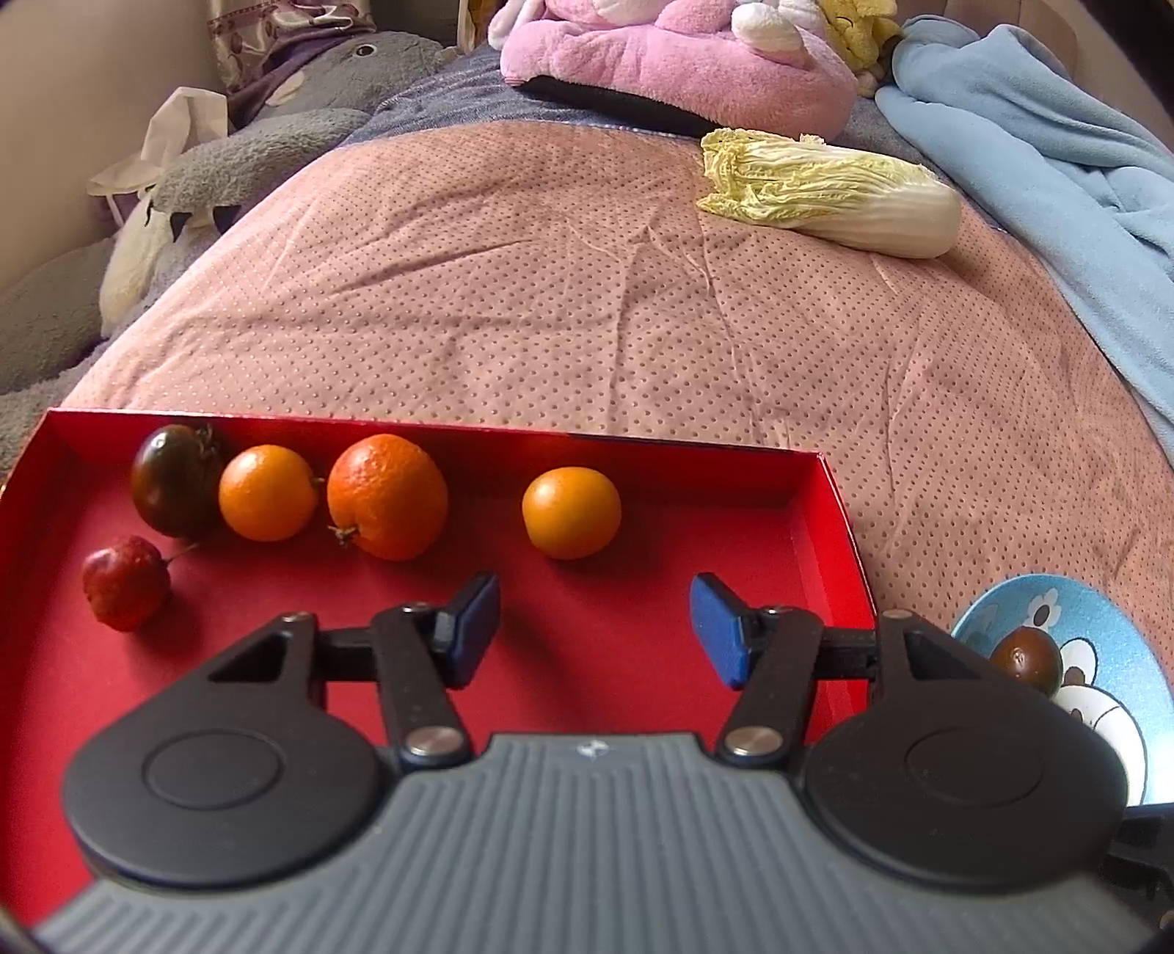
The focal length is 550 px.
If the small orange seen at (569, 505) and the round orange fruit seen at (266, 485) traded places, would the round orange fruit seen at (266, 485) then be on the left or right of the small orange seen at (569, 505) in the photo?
Right.
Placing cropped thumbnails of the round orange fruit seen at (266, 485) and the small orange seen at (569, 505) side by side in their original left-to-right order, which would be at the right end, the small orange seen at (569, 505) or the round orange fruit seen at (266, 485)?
The small orange.
